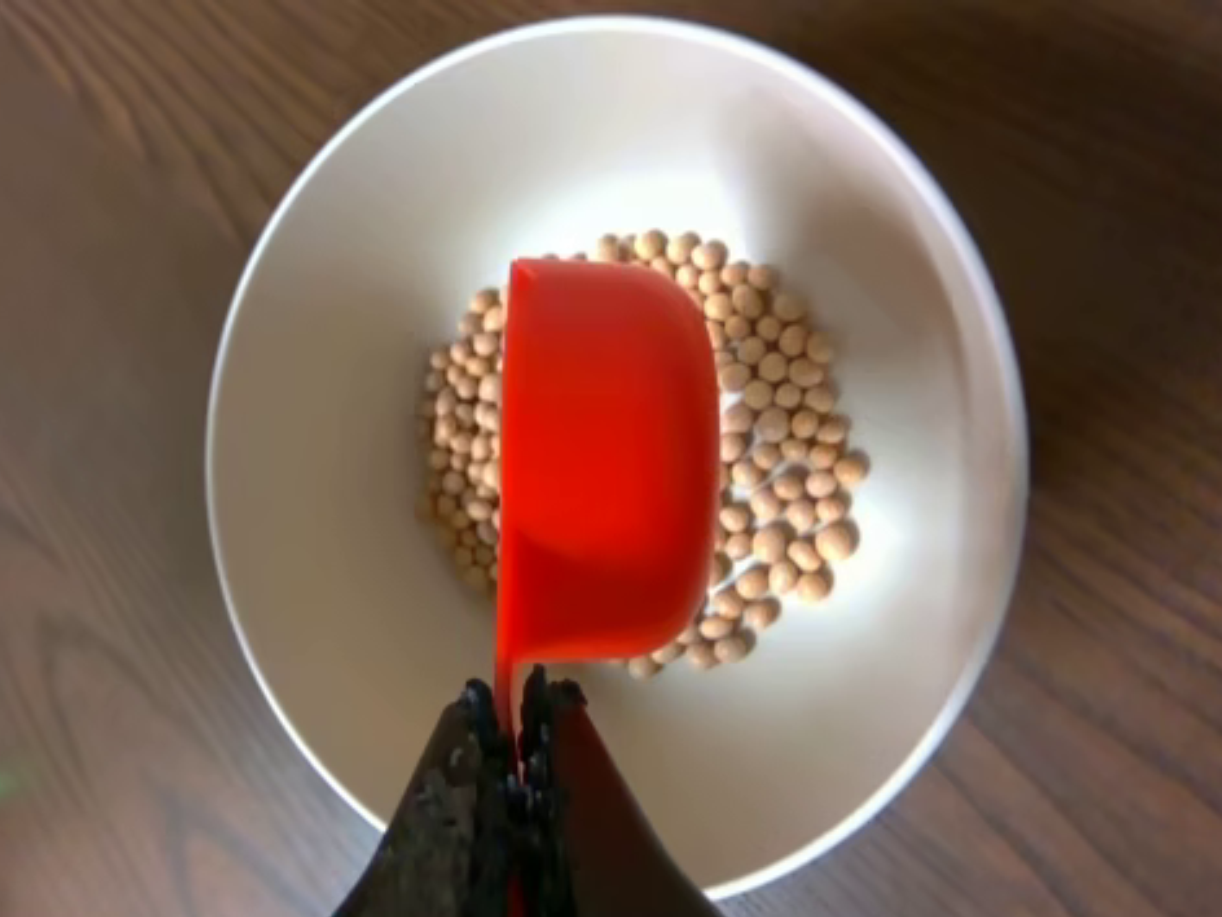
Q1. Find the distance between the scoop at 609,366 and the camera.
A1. 98 mm or so.

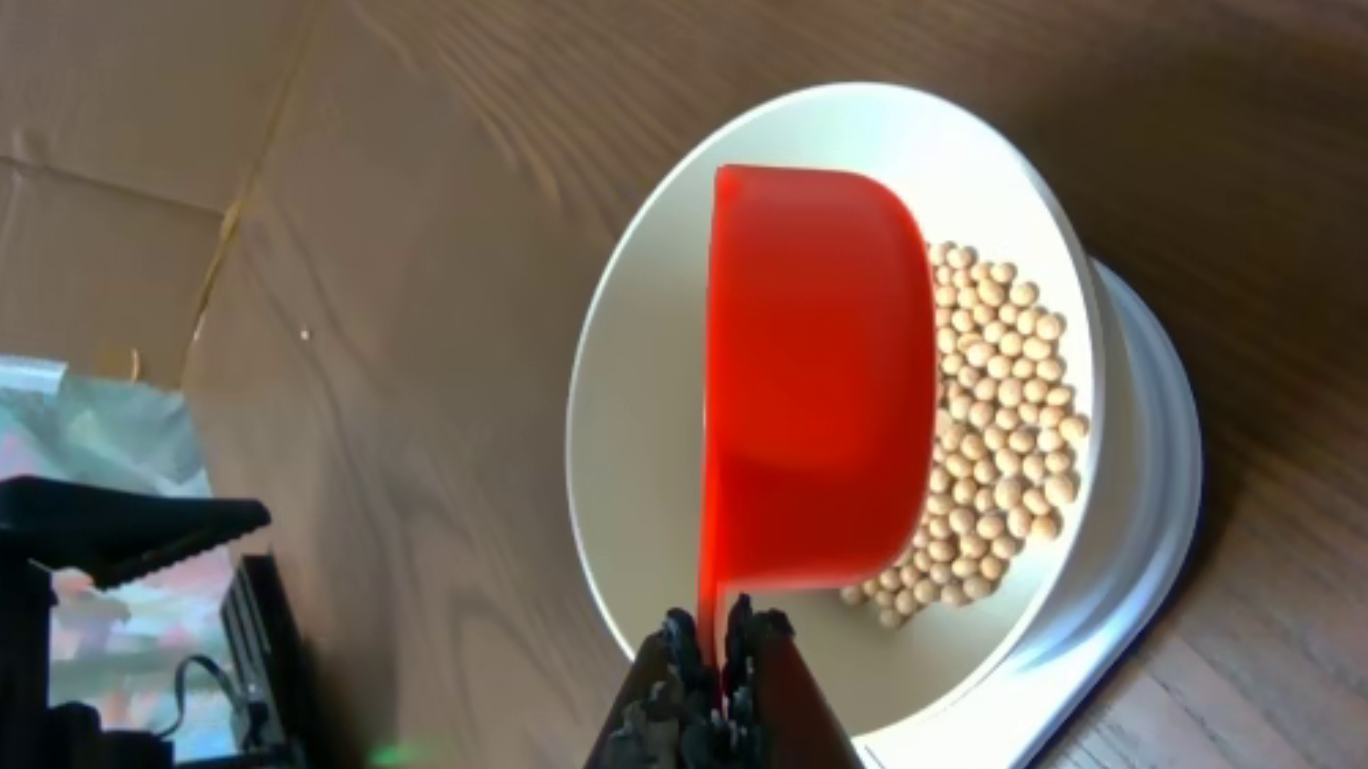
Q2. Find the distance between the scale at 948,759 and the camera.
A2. 260 mm or so.

